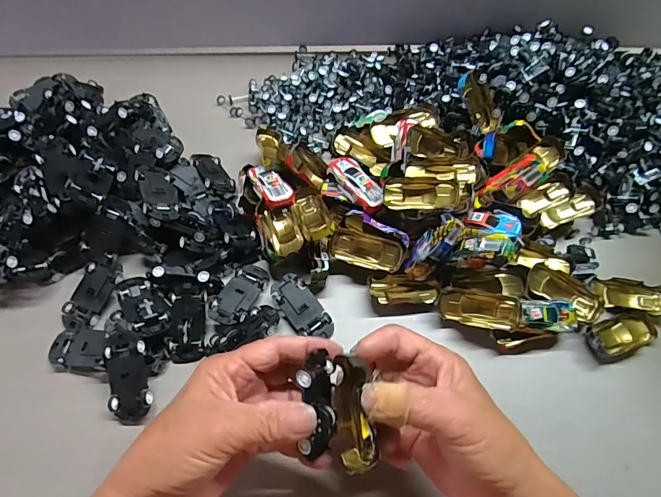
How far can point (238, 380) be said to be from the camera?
24.7 centimetres

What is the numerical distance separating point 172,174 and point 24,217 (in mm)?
126

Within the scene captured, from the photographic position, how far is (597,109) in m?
0.416

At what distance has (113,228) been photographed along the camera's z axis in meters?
0.354

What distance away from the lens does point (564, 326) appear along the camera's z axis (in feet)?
1.092

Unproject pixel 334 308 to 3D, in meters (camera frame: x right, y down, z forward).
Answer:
(0.004, 0.053, 0.356)

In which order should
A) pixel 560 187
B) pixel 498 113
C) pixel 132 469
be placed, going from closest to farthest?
pixel 132 469 → pixel 560 187 → pixel 498 113

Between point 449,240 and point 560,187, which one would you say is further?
point 560,187

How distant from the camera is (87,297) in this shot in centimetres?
34.5

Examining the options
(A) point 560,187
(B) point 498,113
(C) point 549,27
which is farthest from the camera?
(C) point 549,27

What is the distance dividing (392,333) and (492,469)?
9.1 centimetres

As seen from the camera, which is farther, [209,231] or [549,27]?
[549,27]

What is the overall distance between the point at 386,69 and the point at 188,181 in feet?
0.916

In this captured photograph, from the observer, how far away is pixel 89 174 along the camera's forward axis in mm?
345

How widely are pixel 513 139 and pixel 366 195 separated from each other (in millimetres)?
156

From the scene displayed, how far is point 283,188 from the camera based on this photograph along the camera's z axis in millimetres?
371

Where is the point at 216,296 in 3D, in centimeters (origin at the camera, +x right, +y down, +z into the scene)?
(-9.7, 4.1, 34.4)

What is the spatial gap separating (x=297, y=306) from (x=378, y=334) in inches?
4.02

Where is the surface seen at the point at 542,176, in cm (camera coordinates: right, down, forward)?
(18.1, -6.1, 34.5)

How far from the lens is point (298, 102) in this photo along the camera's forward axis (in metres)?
0.464

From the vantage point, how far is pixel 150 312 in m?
0.319

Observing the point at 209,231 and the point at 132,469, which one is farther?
the point at 209,231

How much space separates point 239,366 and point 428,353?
118 millimetres
